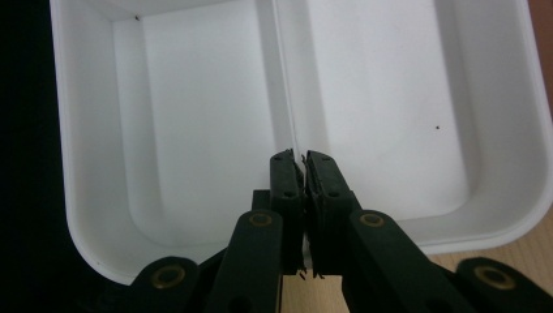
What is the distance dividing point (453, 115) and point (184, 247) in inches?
6.66

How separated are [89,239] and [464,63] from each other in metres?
0.214

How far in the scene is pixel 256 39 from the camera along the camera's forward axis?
0.165m

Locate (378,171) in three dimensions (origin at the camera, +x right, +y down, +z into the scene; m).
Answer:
(0.059, 0.009, 0.164)

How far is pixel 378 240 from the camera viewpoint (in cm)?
6.3

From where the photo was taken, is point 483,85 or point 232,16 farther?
point 232,16

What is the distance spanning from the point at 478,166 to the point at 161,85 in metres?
0.192

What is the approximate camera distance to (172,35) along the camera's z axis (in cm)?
17.1

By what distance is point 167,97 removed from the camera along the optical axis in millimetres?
175

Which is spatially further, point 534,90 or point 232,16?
point 232,16

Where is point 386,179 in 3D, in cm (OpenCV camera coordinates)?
(6.4, 1.3, 16.3)

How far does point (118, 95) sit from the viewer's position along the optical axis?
0.580ft

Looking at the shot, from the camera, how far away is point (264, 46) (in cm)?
16.4

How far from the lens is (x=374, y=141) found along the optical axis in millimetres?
164

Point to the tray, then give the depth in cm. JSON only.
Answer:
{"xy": [391, 84], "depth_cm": 16.1}

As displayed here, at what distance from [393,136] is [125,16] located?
6.96 inches

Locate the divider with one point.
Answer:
[299, 159]

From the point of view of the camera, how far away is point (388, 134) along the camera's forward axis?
163mm

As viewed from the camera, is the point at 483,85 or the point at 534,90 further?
the point at 483,85
